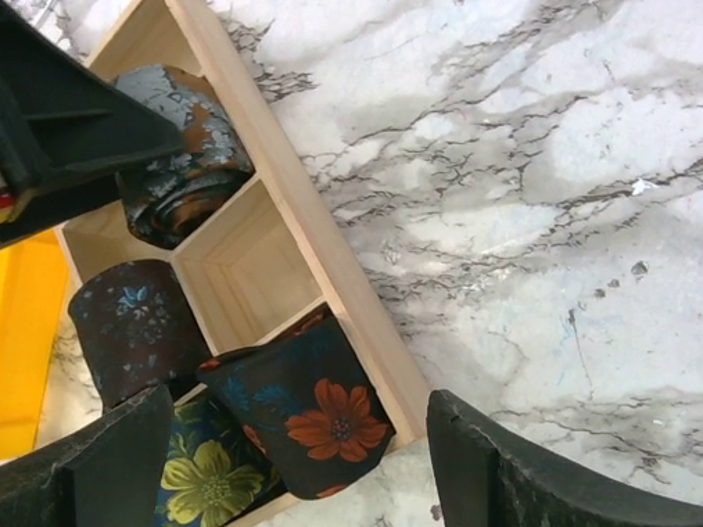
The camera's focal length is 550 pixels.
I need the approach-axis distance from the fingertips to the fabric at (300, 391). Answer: 48 millimeters
